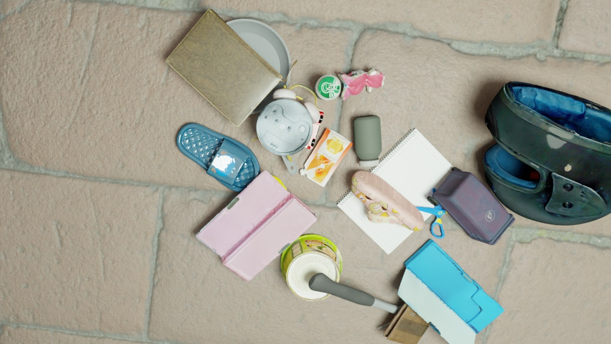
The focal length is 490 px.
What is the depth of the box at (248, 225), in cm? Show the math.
Edge pixels: (224, 265), (296, 196)
True span ≈ 22.6 cm
Span in the image = √((296 − 224)² + (265 − 196)²) = 100 px
Distance = focal length × true span ÷ span in the image = 490 × 22.6 ÷ 100 = 110.7 cm
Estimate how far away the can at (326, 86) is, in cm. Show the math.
Edge pixels: (314, 87), (342, 87)
True span ≈ 5.9 cm
Span in the image = 342 − 314 = 28 px
Distance = focal length × true span ÷ span in the image = 490 × 5.9 ÷ 28 = 103.2 cm
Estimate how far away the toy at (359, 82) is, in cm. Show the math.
Edge pixels: (343, 86), (384, 79)
True span ≈ 9.1 cm
Span in the image = √((384 − 343)² + (86 − 79)²) = 42 px
Distance = focal length × true span ÷ span in the image = 490 × 9.1 ÷ 42 = 106.2 cm
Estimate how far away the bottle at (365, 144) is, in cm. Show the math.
Edge pixels: (366, 115), (369, 167)
True span ≈ 11.4 cm
Span in the image = √((369 − 366)² + (167 − 115)²) = 52 px
Distance = focal length × true span ÷ span in the image = 490 × 11.4 ÷ 52 = 107.4 cm
